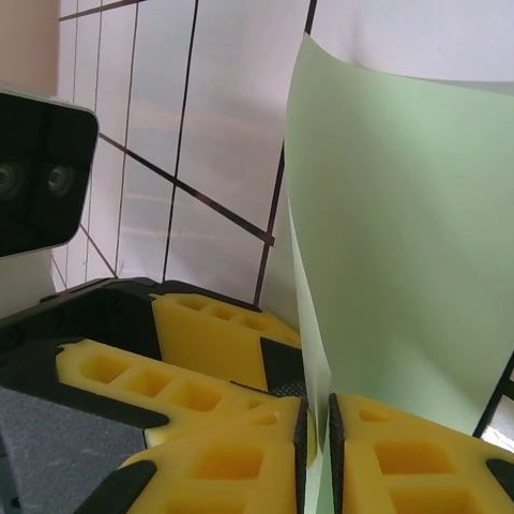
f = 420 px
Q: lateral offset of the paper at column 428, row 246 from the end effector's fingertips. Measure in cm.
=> 2.9 to the right
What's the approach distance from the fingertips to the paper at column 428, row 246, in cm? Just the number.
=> 3.2
